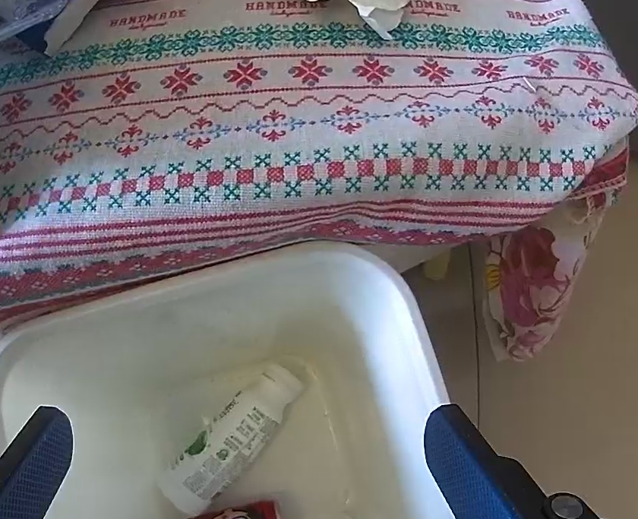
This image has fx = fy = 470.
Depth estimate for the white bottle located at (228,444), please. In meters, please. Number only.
0.383
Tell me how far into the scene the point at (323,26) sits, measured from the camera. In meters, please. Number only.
0.205
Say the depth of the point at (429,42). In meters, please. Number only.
0.205
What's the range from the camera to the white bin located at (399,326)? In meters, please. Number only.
0.220
